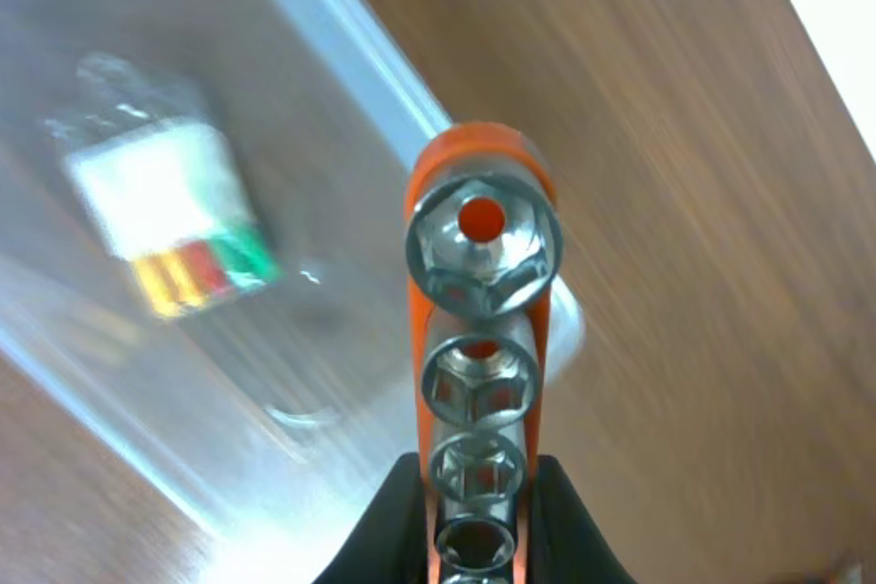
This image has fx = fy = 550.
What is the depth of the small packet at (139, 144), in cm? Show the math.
True span ≈ 14.2 cm
Edges: (90, 54), (222, 297)
Apparent span = √((222 - 90)² + (297 - 54)²) = 277 px
Distance = focal length · true span / apparent span = 550 · 14.2 / 277 = 28.2 cm
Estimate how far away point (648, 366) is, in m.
0.381
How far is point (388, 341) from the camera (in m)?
0.336
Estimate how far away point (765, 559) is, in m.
0.425
